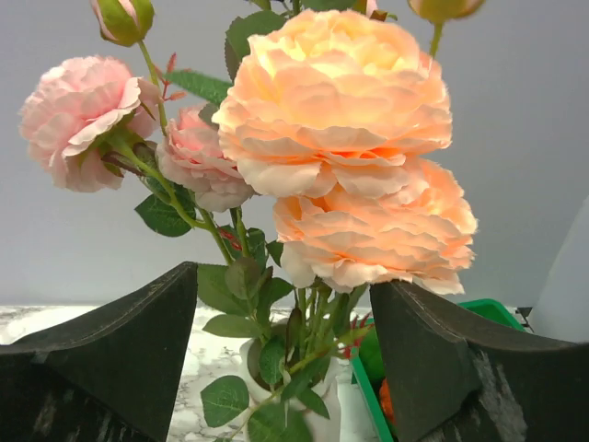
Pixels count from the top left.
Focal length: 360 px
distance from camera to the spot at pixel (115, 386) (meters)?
0.082 metres
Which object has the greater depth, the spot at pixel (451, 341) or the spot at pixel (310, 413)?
The spot at pixel (310, 413)
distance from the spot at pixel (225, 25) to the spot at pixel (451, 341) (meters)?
0.412 metres
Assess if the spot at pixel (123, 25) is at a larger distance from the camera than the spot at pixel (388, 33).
Yes
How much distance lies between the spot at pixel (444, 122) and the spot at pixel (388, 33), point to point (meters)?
0.032 metres
